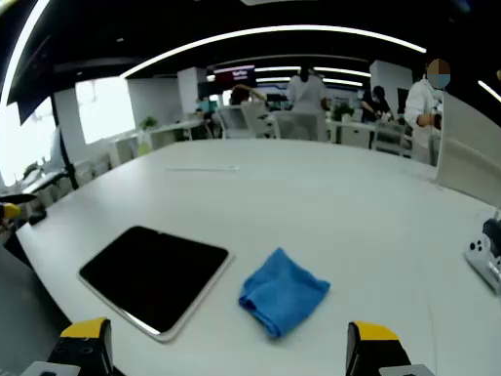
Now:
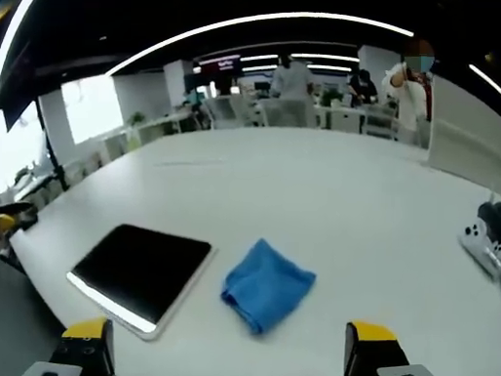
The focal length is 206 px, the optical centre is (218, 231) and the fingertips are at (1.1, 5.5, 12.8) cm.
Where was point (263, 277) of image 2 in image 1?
[280, 284]
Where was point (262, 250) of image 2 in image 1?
[280, 259]
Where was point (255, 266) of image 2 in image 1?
[273, 273]
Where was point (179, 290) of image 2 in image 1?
[197, 294]
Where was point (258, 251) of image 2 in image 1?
[276, 259]
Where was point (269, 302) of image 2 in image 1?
[288, 308]
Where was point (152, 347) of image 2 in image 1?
[166, 348]
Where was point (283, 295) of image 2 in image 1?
[300, 302]
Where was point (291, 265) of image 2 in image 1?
[308, 274]
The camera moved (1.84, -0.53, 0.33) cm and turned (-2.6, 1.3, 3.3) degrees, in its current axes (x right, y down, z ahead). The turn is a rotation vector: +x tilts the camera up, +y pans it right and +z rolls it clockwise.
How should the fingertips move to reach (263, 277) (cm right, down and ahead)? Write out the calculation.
In image 1: (280, 284)
Lens distortion: too large to triangulate
Depth ≈ 22.0 cm
Right of the camera ≈ 4.9 cm
Down from the camera ≈ 5.1 cm
From the fingertips = (right, down, depth) - fingertips = (4.9, 5.1, 22.0) - (1.1, 5.5, 12.8) = (3.8, -0.4, 9.2) cm
Would closing now pinch that exact spot? no
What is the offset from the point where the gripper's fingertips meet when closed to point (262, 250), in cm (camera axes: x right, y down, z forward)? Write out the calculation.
In image 1: (280, 259)
Lens distortion: too large to triangulate
Depth ≈ 25.3 cm
Right of the camera = (x - centre x) · depth / focal length = (262 - 218) · 25.3 / 206 = 5.4 cm
Down from the camera = (y - centre y) · depth / focal length = (250 - 231) · 25.3 / 206 = 2.3 cm
From the fingertips = (right, down, depth) - fingertips = (5.4, 2.3, 25.3) - (1.1, 5.5, 12.8) = (4.3, -3.2, 12.5) cm
Would closing now pinch that exact spot? no
